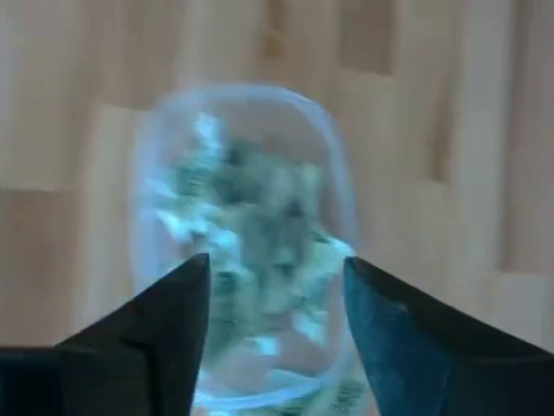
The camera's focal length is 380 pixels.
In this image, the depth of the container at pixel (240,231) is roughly 21.0cm.
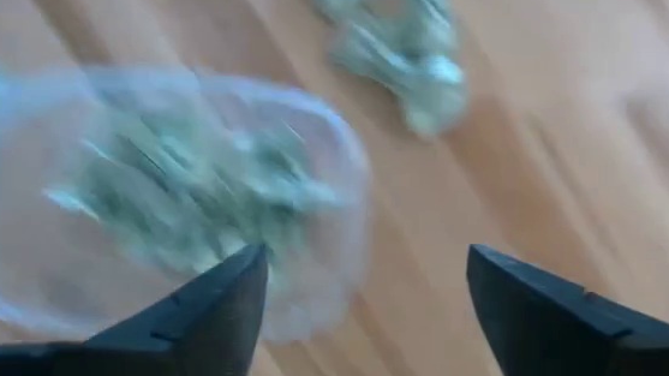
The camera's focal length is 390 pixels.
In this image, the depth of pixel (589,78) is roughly 20.6cm.
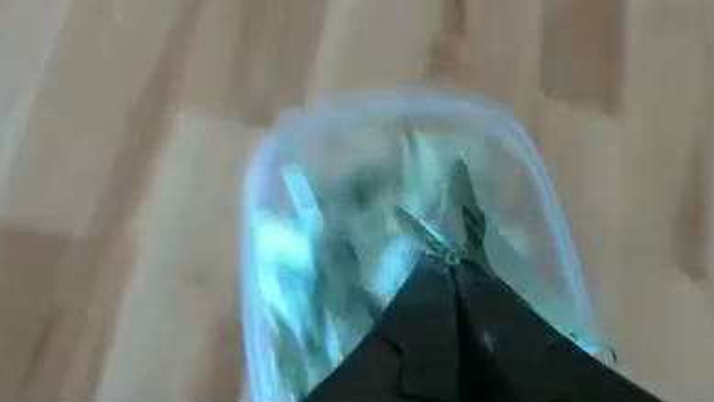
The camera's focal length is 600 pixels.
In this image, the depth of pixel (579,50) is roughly 25.3cm.
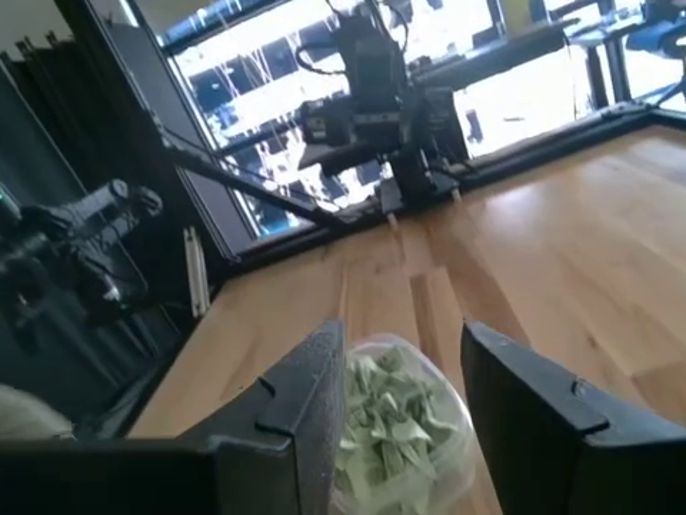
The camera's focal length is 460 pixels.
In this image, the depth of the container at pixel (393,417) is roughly 28.1cm.
